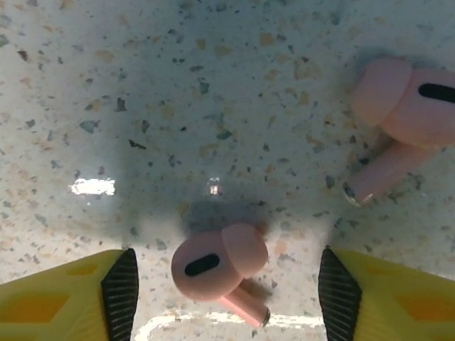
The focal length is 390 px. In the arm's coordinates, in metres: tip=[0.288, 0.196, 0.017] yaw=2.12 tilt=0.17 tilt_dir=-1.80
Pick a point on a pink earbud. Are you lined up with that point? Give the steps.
Pink earbud: pixel (429, 109)
Spot straight below the gripper: (227, 268)
Offset right in the picture ≈ 0.036 m
Offset up in the picture ≈ 0.043 m
Picture right, in the arm's axes = (cos(yaw), sin(yaw)) = (cos(2.12), sin(2.12)) = (-0.522, 0.853)
Picture up, in the arm's axes = (-sin(yaw), cos(yaw)) = (-0.853, -0.522)
Move = offset right × picture right + offset up × picture up = 0.036 × (-0.522, 0.853) + 0.043 × (-0.853, -0.522) = (-0.055, 0.008) m
New position = tip + move = (0.288, 0.196) + (-0.055, 0.008) = (0.233, 0.204) m
Distance to move = √((-0.055)² + 0.008²) = 0.056 m
Lined up (within 0.02 m)? 0.056 ≥ 0.02, so no
